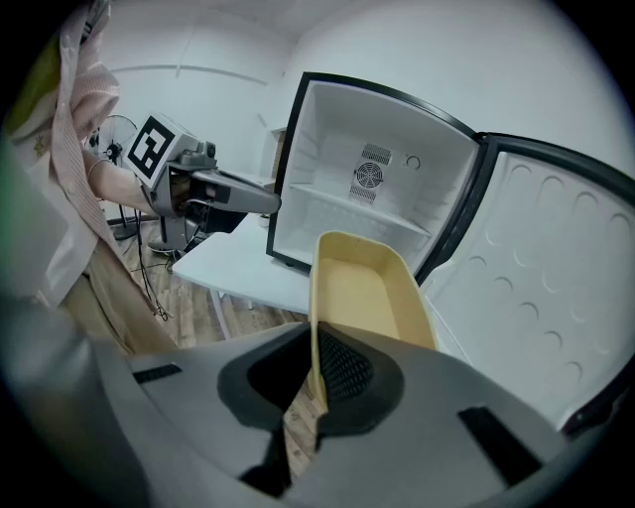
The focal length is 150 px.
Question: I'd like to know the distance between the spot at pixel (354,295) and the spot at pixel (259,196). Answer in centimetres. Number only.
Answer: 15.8

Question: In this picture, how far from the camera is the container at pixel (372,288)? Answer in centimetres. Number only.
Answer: 18.0

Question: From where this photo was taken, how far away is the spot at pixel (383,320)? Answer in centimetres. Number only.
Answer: 15.5

